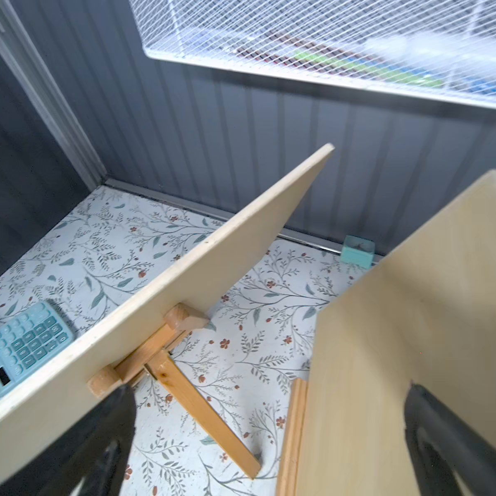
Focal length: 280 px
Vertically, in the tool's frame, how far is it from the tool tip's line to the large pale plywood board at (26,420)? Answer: down 65 millimetres
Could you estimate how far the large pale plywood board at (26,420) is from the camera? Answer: 156 millimetres
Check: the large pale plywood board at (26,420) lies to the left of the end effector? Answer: yes
